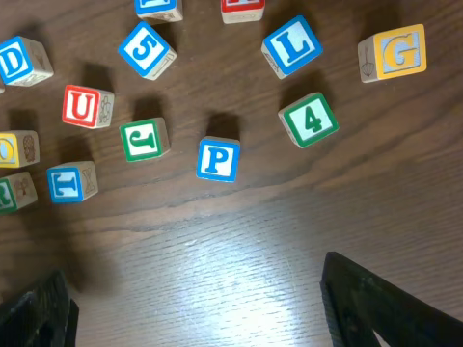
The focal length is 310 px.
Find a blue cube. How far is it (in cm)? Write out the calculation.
Pixel: (219, 149)
Edge pixels: (215, 181), (221, 138)
Size in the image = sqrt((221 - 215)^2 + (181 - 138)^2) = 43 px
Real size: about 3.3 cm
Depth = focal length * real size / size in the image = 310 * 3.3 / 43 = 23.8 cm
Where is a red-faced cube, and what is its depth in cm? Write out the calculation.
Pixel: (88, 101)
Edge pixels: (64, 104), (112, 111)
Size in the image = sqrt((112 - 64)^2 + (111 - 104)^2) = 49 px
Real size: about 3.9 cm
Depth = focal length * real size / size in the image = 310 * 3.9 / 49 = 24.7 cm
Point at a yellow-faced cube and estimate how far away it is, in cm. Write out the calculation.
Pixel: (13, 147)
Edge pixels: (12, 131), (14, 167)
Size in the image = sqrt((14 - 12)^2 + (167 - 131)^2) = 36 px
Real size: about 3.2 cm
Depth = focal length * real size / size in the image = 310 * 3.2 / 36 = 27.6 cm
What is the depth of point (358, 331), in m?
0.080
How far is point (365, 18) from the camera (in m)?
0.230
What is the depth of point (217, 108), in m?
0.261
